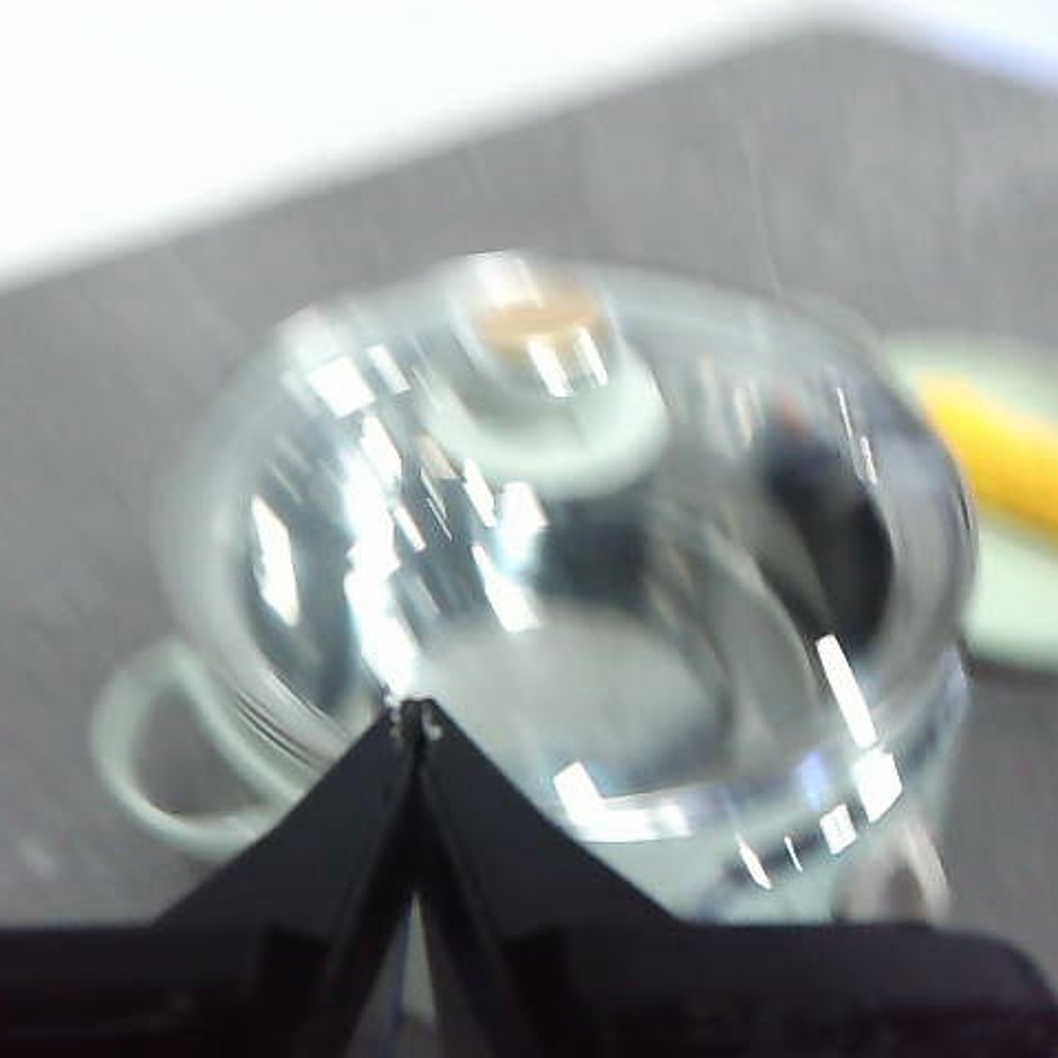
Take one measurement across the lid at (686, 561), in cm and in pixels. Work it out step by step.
True size ≈ 23.5 cm
Opposite edges: (188, 456), (956, 619)
Size in the image = sqrt((956 - 188)^2 + (619 - 456)^2) = 785 px
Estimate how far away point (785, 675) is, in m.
0.36
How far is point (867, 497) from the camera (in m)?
0.32
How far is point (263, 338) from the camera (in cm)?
62.7
